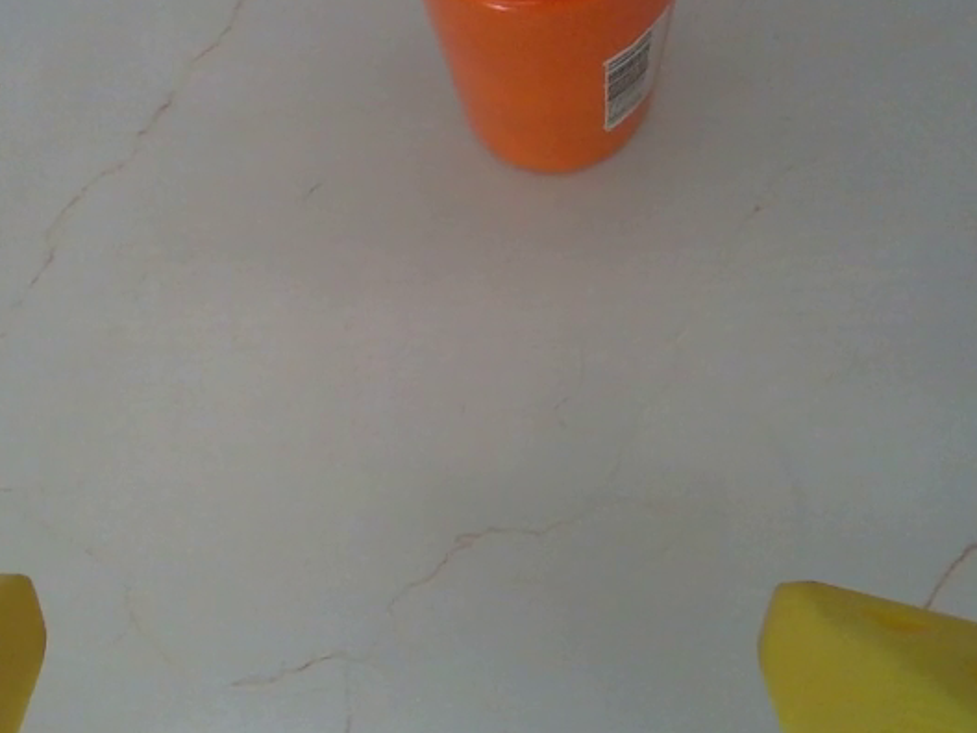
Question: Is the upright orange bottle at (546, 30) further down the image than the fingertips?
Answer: No.

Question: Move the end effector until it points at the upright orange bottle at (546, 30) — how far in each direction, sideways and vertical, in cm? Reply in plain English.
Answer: Relative to where the gripper currently aims, the upright orange bottle at (546, 30) lies 2.5 cm to the right and 6.6 cm up.

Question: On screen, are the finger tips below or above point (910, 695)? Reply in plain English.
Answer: The finger tips appear above point (910, 695) in the 2D image.

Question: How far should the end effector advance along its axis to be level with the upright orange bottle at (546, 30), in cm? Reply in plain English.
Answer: For the fingertips to be even with the upright orange bottle at (546, 30), the arm must advance 6.8 cm.

